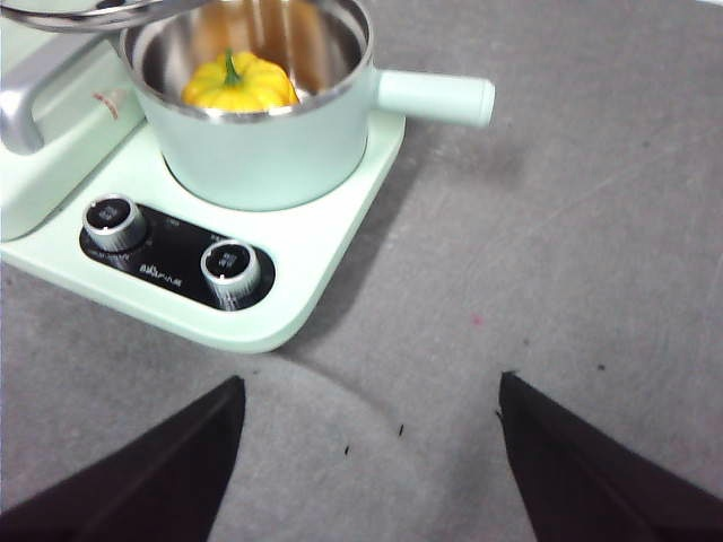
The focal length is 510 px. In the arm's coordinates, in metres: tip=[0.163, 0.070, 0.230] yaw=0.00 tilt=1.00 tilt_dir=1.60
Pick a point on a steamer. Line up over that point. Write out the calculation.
Steamer: pixel (272, 153)
Going straight down, the gripper lands at: (378, 539)
Error right in the image ~ -0.063 m
Error up in the image ~ 0.188 m
Image right, in the arm's axes = (cos(yaw), sin(yaw)) = (cos(0.00), sin(0.00)) = (1.000, 0.000)
Image up, in the arm's axes = (-sin(yaw), cos(yaw)) = (0.000, 1.000)
Move = error right * image right + error up * image up = -0.063 * (1.000, 0.000) + 0.188 * (0.000, 1.000) = (-0.063, 0.188) m
New position = tip + move = (0.163, 0.070) + (-0.063, 0.188) = (0.100, 0.258) m
Length of the move = sqrt((-0.063)**2 + 0.188**2) = 0.198 m
Lined up already (within 0.02 m)? 0.198 >= 0.02, so no
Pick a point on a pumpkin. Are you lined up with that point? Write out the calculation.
Pumpkin: pixel (240, 82)
Going straight down, the gripper lands at: (378, 539)
Error right in the image ~ -0.093 m
Error up in the image ~ 0.256 m
Image right, in the arm's axes = (cos(yaw), sin(yaw)) = (cos(0.00), sin(0.00)) = (1.000, 0.000)
Image up, in the arm's axes = (-sin(yaw), cos(yaw)) = (0.000, 1.000)
Move = error right * image right + error up * image up = -0.093 * (1.000, 0.000) + 0.256 * (0.000, 1.000) = (-0.093, 0.256) m
New position = tip + move = (0.163, 0.070) + (-0.093, 0.256) = (0.070, 0.326) m
Length of the move = sqrt((-0.093)**2 + 0.256**2) = 0.272 m
Lined up (within 0.02 m)? 0.272 >= 0.02, so no
